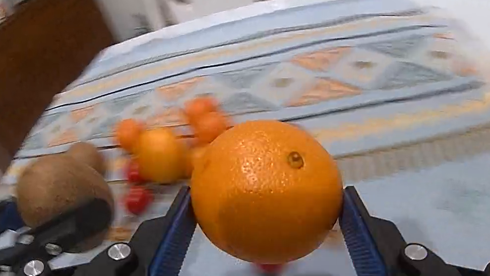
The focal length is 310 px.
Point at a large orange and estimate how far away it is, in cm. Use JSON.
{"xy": [267, 188], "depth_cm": 9.6}
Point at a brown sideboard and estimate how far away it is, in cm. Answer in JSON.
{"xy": [19, 69], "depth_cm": 106.9}
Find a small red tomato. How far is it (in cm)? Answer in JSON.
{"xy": [140, 197], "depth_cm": 26.6}
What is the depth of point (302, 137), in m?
0.11
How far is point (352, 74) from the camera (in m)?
0.34
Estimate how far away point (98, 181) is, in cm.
14.8
